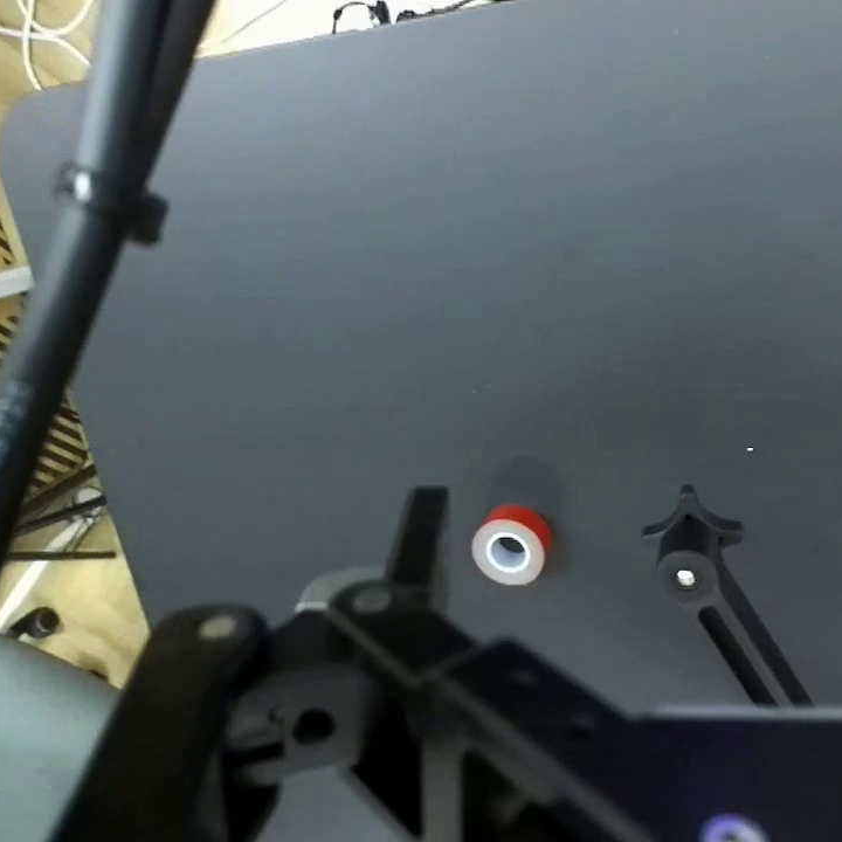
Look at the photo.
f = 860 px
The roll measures 0.051 m across.
